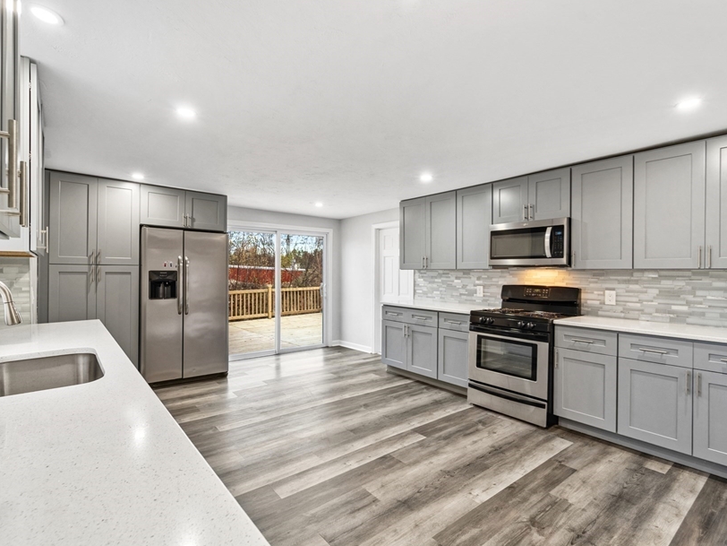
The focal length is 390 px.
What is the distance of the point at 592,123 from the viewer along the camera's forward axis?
251 centimetres

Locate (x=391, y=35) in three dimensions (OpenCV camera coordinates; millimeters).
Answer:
(115, -968, 1607)

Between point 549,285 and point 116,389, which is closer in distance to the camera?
point 116,389

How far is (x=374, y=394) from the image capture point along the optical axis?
13.5 ft

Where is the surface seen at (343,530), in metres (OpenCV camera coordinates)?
(-0.10, 1.29, 1.96)

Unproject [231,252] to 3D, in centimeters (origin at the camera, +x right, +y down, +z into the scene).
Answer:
(-186, -29, 553)

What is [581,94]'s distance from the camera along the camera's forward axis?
2.12m

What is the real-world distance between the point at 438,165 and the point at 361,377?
2.64 m

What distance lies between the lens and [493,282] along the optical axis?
4.37 metres

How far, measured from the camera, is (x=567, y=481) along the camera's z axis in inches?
95.4

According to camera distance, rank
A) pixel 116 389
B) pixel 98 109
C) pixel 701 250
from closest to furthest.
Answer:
pixel 116 389 < pixel 98 109 < pixel 701 250

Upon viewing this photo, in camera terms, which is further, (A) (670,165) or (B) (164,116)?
(A) (670,165)

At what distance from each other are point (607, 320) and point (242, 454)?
304cm

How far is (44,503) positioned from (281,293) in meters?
5.36

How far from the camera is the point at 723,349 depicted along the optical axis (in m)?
2.43

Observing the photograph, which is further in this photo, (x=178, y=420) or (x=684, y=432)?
(x=178, y=420)

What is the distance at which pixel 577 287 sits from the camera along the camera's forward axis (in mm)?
3659

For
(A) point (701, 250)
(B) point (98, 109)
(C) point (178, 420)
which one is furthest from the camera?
(C) point (178, 420)

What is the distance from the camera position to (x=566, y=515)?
2087 millimetres

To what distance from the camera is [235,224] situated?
18.0ft

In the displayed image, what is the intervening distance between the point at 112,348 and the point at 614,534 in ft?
8.89

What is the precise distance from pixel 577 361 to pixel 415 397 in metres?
1.58

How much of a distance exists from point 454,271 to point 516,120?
102 inches
